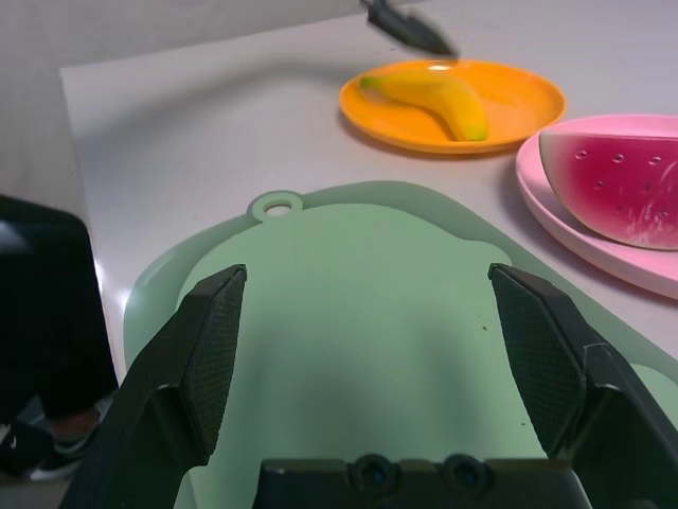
> Which is further into the scene, the surface at (613, 72) or the surface at (618, 235)?
The surface at (613, 72)
> From the camera, how far is the surface at (237, 186), in m? Roughly is fine.
0.31 m
> Am I right that the surface at (636, 249) is closer to the camera than the surface at (453, 27), or not? (yes/no)
Yes
> The surface at (499, 281) — depth, in m? Roughly is fine.
0.12 m
> Estimate the real-world distance between the surface at (613, 72) and the surface at (618, 235). (in m) Roughly is fine.
0.29 m
> The surface at (129, 481) — depth, in m? Roughly is fine.
0.07 m
